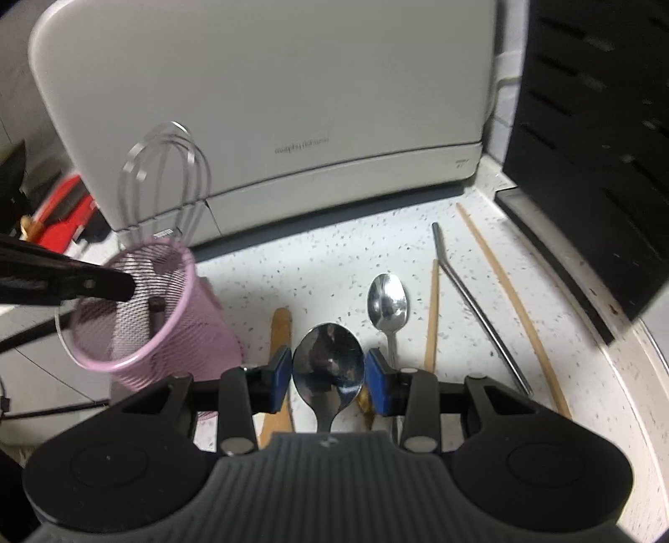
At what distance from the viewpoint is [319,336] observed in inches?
5.79

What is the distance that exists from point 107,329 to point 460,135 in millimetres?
339

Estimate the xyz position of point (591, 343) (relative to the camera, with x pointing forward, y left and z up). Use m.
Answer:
(0.193, -0.223, -0.054)

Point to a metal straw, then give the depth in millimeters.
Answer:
(472,305), 229 millimeters

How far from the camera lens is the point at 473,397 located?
75 millimetres

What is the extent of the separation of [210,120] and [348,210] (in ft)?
0.534

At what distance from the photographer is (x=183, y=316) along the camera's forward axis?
13.7 centimetres

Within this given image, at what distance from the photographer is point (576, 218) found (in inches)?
6.26

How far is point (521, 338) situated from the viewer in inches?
8.20

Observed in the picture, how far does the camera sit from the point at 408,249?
27.6 centimetres

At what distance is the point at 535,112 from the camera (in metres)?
0.160

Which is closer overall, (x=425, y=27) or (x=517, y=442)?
(x=517, y=442)

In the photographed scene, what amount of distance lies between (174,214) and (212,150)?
69 millimetres

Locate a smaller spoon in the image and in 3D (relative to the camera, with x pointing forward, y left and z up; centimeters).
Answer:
(387,300), at (23.3, -4.4, -1.6)

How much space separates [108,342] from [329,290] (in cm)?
17.3

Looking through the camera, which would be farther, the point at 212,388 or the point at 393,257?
the point at 393,257

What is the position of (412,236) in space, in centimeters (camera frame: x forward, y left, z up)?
(28.7, -7.8, 4.2)

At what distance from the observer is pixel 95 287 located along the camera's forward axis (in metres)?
0.139

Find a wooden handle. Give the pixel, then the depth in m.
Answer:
(279, 329), 0.235 m

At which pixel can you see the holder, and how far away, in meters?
(196, 334), 0.151 meters

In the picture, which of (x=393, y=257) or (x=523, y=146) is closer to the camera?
(x=523, y=146)

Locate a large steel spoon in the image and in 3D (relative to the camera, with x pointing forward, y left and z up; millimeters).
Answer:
[328, 354], at (141, 0, -34)
